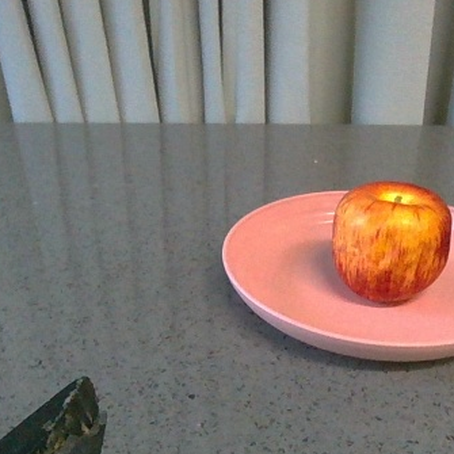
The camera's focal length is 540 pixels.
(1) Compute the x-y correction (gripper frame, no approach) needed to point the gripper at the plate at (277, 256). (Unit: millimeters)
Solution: 1 millimetre left, then 108 millimetres down
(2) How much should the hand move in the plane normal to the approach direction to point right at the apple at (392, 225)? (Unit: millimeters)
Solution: 59 millimetres right / 55 millimetres down
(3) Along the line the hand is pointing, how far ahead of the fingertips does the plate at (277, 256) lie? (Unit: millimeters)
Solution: about 250 millimetres
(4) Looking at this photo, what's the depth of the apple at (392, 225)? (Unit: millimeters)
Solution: about 291 millimetres
